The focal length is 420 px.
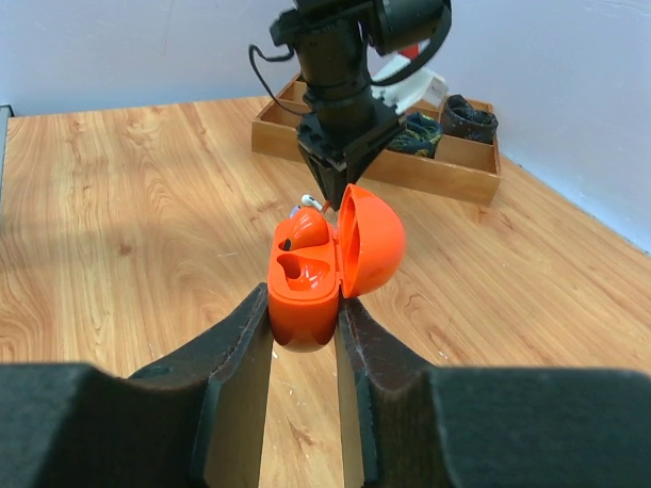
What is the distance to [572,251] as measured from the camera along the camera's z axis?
51.5cm

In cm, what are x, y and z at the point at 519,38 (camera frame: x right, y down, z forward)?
(31.0, -32.8, 65.5)

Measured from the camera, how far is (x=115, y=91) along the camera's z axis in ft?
2.171

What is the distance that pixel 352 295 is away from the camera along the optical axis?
0.112 metres

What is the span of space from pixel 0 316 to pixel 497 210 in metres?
0.566

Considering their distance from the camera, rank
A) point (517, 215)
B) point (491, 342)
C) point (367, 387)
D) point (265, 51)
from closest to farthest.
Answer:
point (367, 387)
point (491, 342)
point (517, 215)
point (265, 51)

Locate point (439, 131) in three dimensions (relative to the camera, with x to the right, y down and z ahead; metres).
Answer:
(0.159, -0.157, 0.576)

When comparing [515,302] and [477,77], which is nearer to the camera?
[515,302]

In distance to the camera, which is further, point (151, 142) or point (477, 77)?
point (477, 77)

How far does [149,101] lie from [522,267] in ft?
2.061

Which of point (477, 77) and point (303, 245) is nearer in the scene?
point (303, 245)

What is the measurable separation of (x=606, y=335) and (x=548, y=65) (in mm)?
421

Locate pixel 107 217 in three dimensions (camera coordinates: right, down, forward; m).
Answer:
(-0.245, -0.029, 0.460)

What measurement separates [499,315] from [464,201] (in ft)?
0.655

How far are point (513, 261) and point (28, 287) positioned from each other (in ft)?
1.660

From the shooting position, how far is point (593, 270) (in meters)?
0.492

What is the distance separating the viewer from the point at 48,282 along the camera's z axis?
1.254 feet

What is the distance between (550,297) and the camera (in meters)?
0.448

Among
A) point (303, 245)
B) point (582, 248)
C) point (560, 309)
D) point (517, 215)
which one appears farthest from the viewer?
point (517, 215)

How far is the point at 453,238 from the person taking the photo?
1.662 ft

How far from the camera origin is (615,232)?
588 mm

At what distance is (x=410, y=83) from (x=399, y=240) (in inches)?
13.19

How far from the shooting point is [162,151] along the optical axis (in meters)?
0.575
